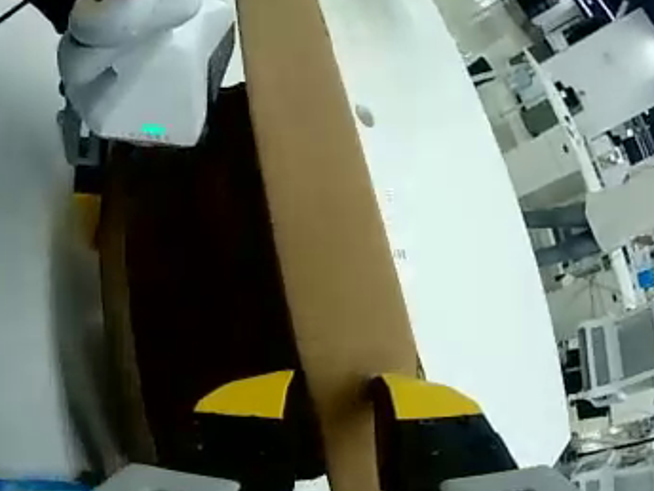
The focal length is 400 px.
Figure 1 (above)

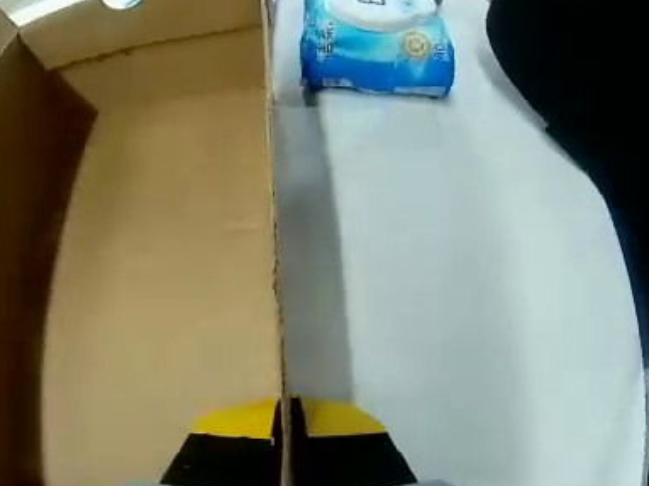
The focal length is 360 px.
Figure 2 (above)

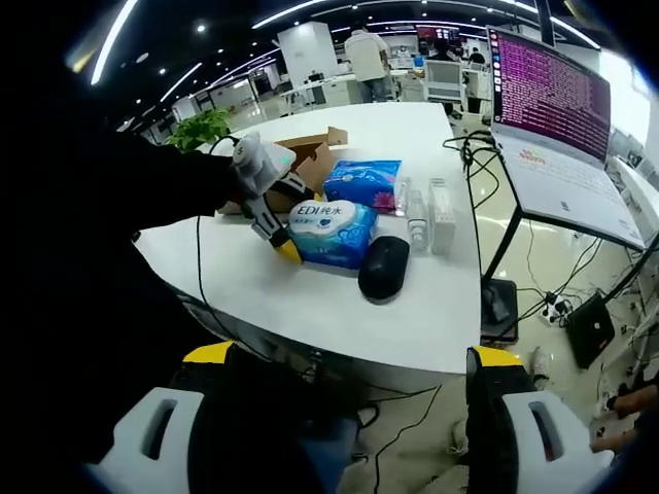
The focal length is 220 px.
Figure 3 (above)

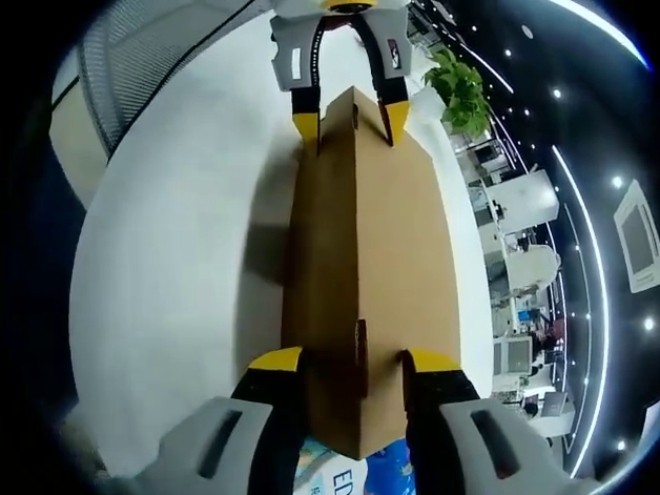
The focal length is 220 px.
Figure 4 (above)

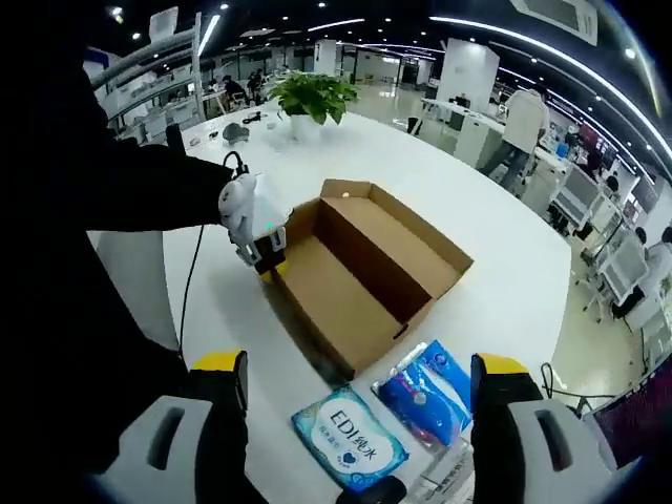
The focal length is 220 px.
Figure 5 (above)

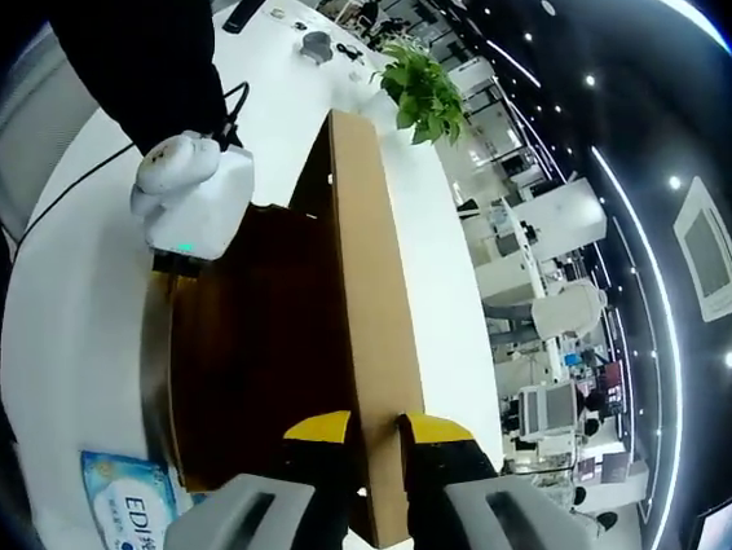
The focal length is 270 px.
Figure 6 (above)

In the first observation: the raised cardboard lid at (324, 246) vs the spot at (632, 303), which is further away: The spot at (632, 303)
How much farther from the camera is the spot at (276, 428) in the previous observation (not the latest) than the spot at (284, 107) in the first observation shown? 0.10 m
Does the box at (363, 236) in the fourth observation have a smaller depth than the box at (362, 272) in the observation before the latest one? Yes
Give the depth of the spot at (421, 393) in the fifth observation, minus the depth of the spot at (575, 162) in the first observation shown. -2.41 m
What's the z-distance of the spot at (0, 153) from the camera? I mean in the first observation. Approx. 0.22 m
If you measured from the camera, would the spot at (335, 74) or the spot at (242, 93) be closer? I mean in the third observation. The spot at (335, 74)
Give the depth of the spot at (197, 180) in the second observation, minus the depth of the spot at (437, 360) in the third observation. -0.03 m
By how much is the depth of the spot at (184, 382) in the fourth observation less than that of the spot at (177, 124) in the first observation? 0.05 m
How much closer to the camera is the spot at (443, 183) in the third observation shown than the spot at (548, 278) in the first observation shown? 2.56 m
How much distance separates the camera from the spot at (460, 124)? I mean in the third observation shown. Approx. 2.52 m
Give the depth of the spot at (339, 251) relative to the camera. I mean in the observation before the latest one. Approx. 0.45 m
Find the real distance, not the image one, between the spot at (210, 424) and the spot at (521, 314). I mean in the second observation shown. Approx. 0.16 m
